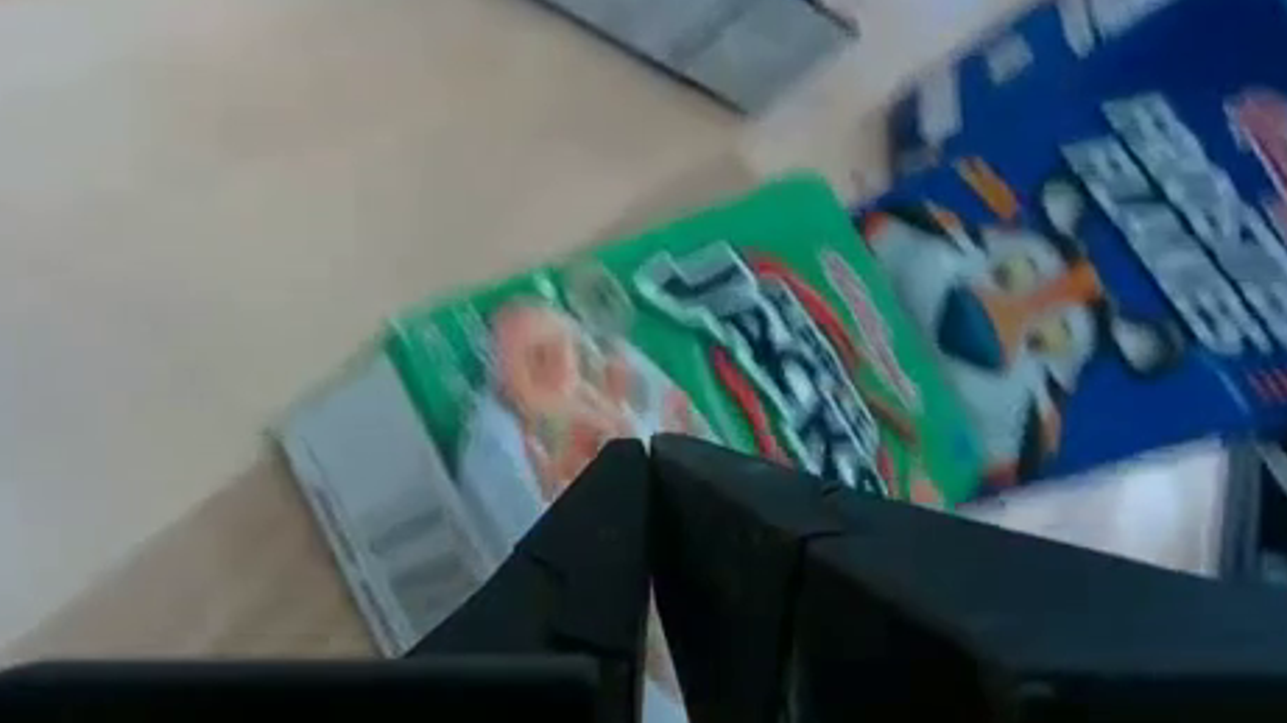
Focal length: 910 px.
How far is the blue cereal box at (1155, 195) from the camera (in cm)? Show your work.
Physical span ~ 7.5 cm
Edge pixels: (1089, 57), (1267, 430)
Apparent span = sqrt((1267 - 1089)**2 + (430 - 57)**2) = 413 px
Depth = focal length * physical span / apparent span = 910 * 7.5 / 413 = 16.5 cm
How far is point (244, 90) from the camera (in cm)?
16.8
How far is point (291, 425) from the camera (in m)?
0.147
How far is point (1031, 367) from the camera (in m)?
0.187
